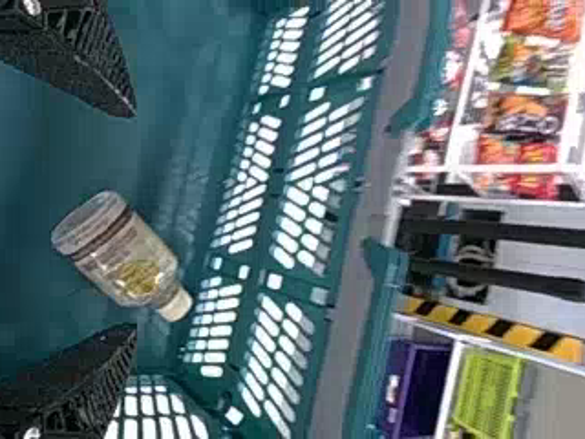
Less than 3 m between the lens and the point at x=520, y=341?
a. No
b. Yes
b
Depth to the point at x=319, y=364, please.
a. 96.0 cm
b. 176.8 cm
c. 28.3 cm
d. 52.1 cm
c
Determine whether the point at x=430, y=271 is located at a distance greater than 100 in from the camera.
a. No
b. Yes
a
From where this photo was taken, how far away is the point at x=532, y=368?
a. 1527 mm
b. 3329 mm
a
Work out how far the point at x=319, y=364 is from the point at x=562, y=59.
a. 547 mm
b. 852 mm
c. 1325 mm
c
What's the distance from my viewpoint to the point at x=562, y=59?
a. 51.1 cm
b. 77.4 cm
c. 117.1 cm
c
